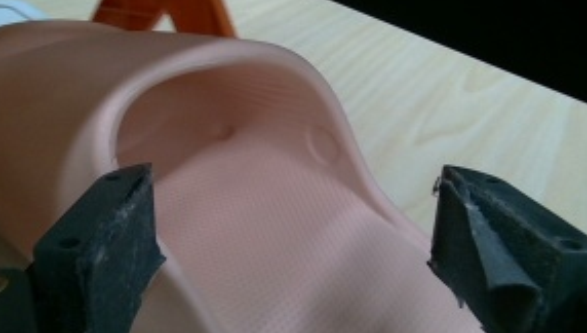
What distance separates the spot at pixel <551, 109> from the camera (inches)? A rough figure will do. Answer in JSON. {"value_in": 13}
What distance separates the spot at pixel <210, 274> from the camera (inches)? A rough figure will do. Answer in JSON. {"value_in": 7}
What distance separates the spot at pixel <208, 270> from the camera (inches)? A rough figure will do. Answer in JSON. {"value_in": 7}
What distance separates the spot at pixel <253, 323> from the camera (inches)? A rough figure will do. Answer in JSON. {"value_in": 6}
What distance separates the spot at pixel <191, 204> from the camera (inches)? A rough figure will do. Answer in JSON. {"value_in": 7}
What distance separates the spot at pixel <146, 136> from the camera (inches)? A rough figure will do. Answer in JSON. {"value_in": 8}
